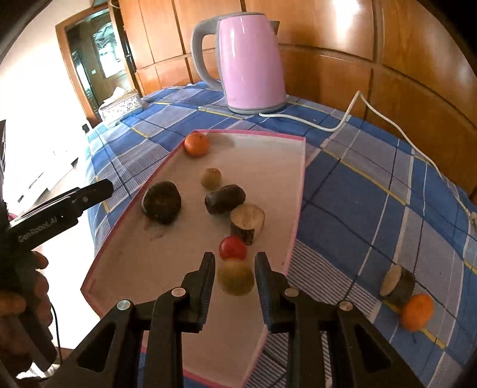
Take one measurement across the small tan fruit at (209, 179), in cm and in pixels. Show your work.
Actual size ≈ 2.7 cm
Opposite edges: (200, 179), (221, 179)
Size in pixels = 221 - 200 = 21 px
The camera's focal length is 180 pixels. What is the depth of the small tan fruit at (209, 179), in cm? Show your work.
Distance from the camera = focal length · actual size / size in pixels = 180 · 2.7 / 21 = 23.1 cm
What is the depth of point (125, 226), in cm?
19.8
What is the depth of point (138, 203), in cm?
21.5
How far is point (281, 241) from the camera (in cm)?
17.9
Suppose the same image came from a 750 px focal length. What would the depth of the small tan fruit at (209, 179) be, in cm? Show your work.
Distance from the camera = focal length · actual size / size in pixels = 750 · 2.7 / 21 = 96.4 cm
